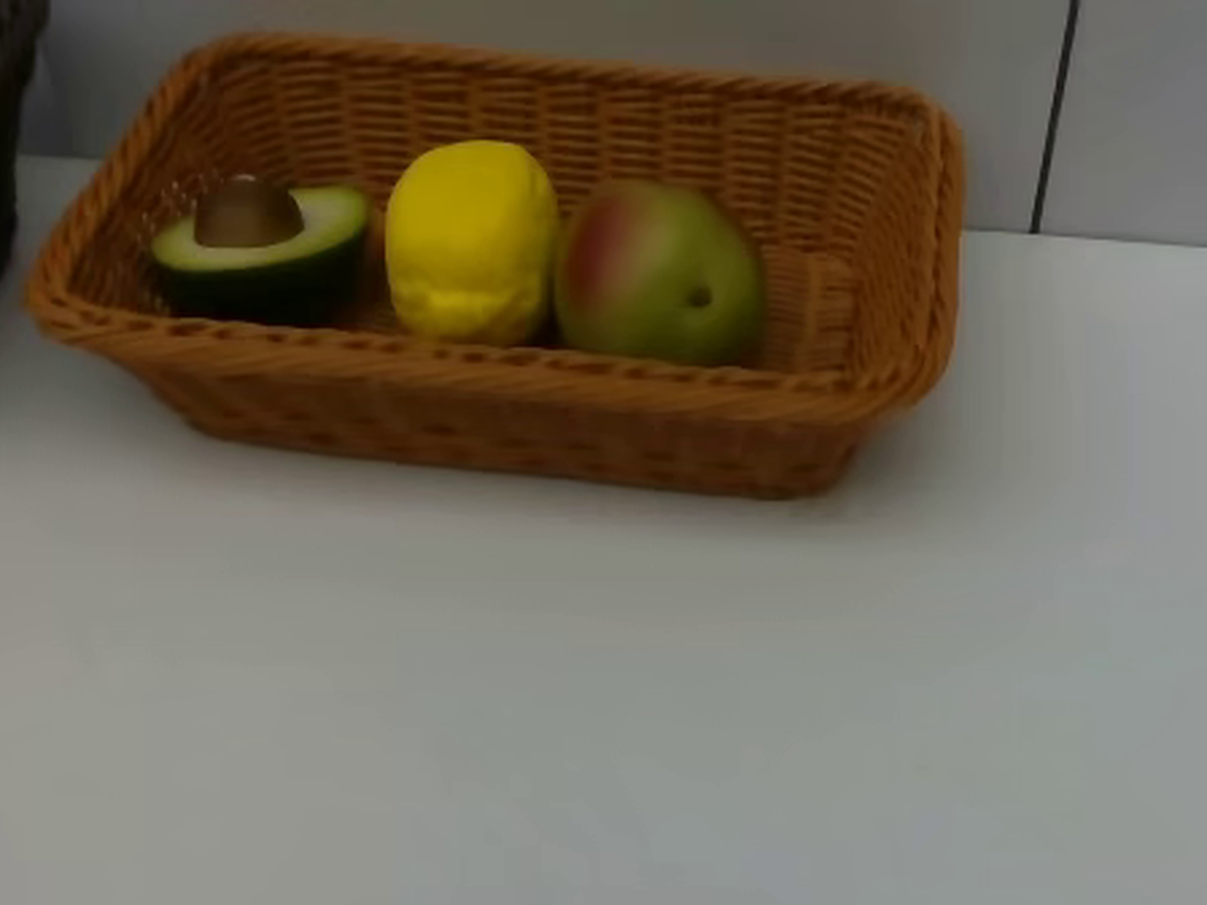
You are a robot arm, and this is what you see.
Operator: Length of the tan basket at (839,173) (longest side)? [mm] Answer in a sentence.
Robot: It measures roughly 296 mm.
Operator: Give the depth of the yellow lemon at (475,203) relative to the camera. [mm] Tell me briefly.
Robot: Around 544 mm.
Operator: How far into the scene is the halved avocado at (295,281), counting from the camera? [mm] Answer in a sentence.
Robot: I'd say 564 mm.
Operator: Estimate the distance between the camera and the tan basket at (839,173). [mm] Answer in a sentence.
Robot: I'd say 630 mm.
